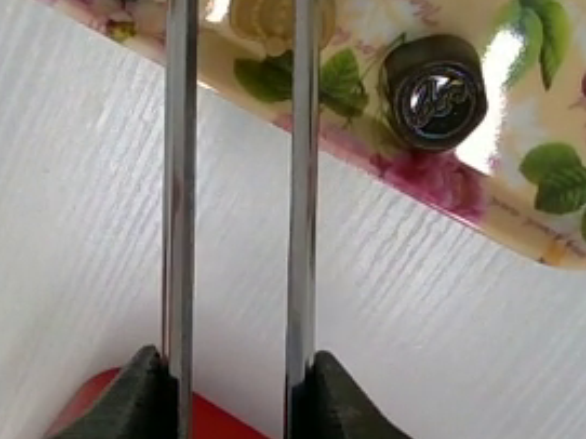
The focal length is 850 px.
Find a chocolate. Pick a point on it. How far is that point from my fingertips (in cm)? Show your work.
Where the fingertips would meet: at (235, 363), depth ≈ 14.9 cm
Chocolate: at (433, 78), depth ≈ 20.8 cm
Forward = object depth − fingertip depth = 20.8 − 14.9 = 5.9 cm
Right of the fingertips ≈ 4.7 cm
Down from the fingertips ≈ -6.3 cm
Straight-line distance = √(forward² + right² + down²) = √(5.9² + 4.7² + (-6.3)²) = 9.8 cm
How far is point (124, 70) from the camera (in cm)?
22.7
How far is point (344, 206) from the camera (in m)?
0.240
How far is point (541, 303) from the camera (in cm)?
25.0
